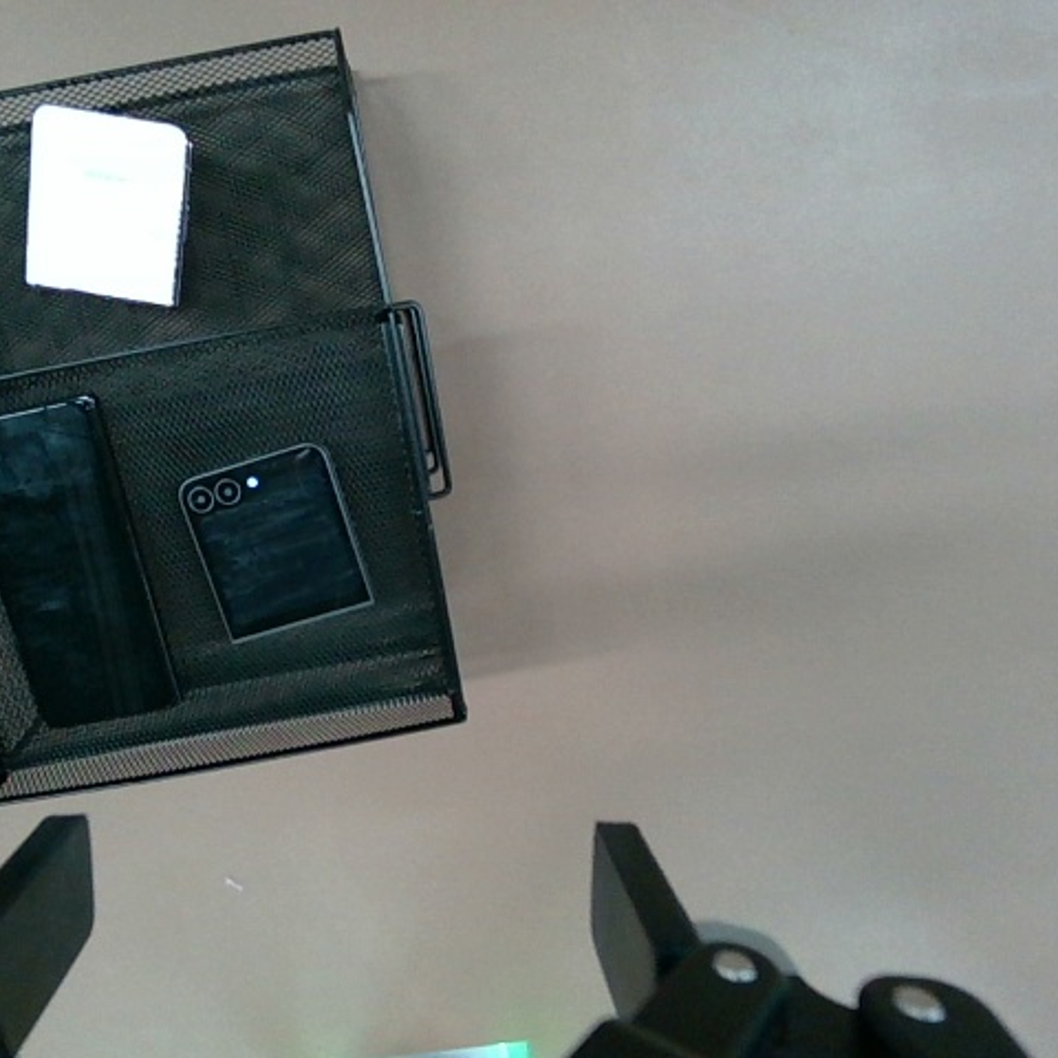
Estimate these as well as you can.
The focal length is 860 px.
distance camera to the small squarish black phone near 276,541 ... 0.405 meters
the small squarish black phone near 276,541 width ... 0.070 meters
the pale lavender phone near 106,201 grip opening ... 0.076 meters
the pale lavender phone near 106,201 distance from the long black phone near 58,563 ... 0.178 meters
